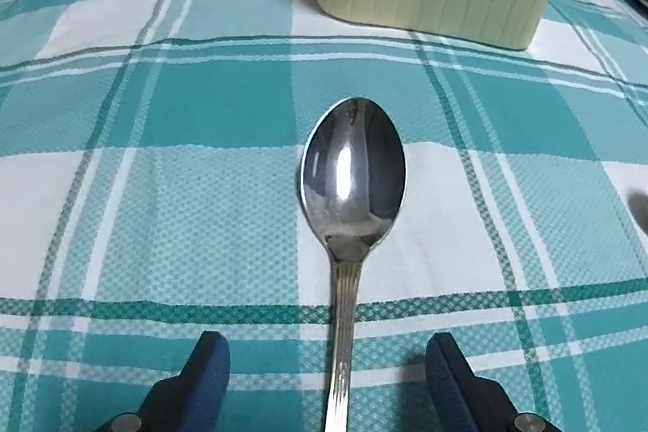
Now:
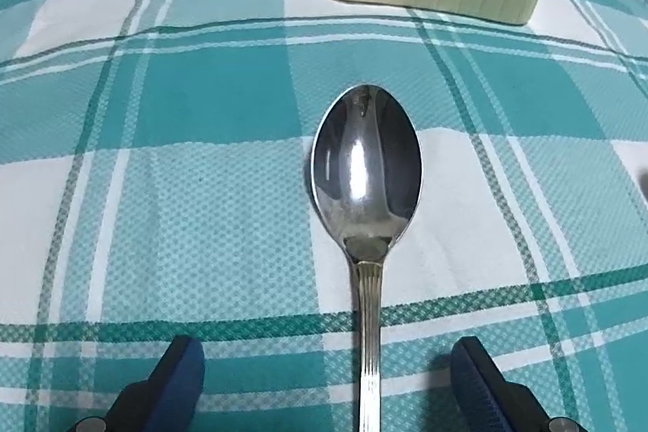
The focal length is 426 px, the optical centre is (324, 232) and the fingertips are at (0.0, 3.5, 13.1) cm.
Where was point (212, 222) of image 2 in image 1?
[206, 217]
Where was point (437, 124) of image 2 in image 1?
[426, 139]
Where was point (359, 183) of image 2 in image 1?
[344, 186]
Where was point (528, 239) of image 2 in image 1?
[508, 249]
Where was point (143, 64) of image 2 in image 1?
[155, 72]
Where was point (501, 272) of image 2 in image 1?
[479, 278]
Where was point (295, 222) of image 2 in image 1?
[283, 222]
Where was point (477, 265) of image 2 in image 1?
[455, 270]
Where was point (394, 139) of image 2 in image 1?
[379, 147]
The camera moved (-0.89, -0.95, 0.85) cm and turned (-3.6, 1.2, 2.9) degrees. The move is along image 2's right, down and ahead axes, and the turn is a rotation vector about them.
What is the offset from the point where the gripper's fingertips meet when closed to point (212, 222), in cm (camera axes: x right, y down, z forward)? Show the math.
Match in image 1: (206, 217)
Lens distortion: small
Without the rotation = (206, 217) rotated by (3.6, -1.2, -2.9) degrees = (195, 196)
Parallax in y = 196 - 222 = -26 px
Pixels from centre = 196 - 232 = -36 px
Depth = (focal length · move down - pixels from centre · move ahead) / parallax = (426 · (-0.95) - (-36) · 0.85) / (-26) = (-404.7 - (-30.6)) / (-26) = -374.1 / (-26) = 14.4 cm
Right of the camera = (x - centre x) · depth / focal length = (212 - 324) · 14.4 / 426 = -3.8 cm
Down from the camera = (y - centre y) · depth / focal length = (222 - 232) · 14.4 / 426 = -0.3 cm
From the fingertips = (right, down, depth) - fingertips = (-3.8, -0.3, 14.4) - (0.0, 3.5, 13.1) = (-3.8, -3.8, 1.3) cm
Between the fingers? no
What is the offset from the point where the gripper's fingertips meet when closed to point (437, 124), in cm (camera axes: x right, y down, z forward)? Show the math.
Match in image 1: (426, 139)
Lens distortion: too large to triangulate
Estimated depth ≈ 17.9 cm
Right of the camera ≈ 5.0 cm
Down from the camera ≈ -4.8 cm
From the fingertips = (right, down, depth) - fingertips = (5.0, -4.8, 17.9) - (0.0, 3.5, 13.1) = (5.0, -8.3, 4.8) cm
Between the fingers? no
